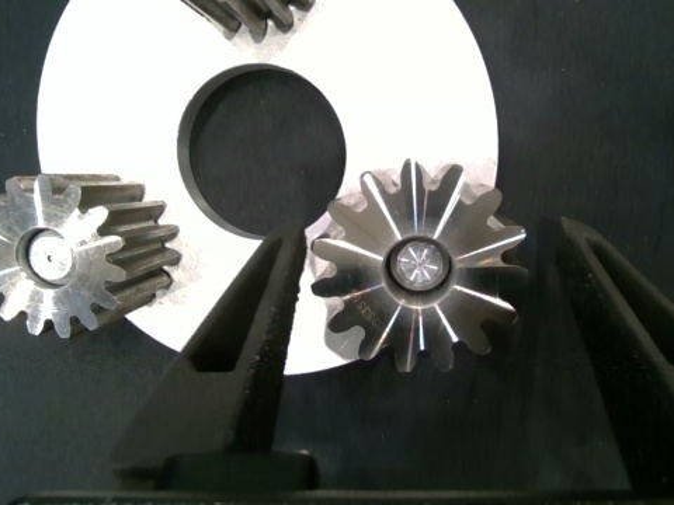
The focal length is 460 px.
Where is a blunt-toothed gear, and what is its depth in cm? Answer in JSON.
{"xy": [75, 257], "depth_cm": 11.3}
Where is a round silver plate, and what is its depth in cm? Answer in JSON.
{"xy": [139, 61], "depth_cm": 13.1}
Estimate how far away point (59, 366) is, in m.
0.16
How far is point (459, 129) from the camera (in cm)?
12.8
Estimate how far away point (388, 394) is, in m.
0.15
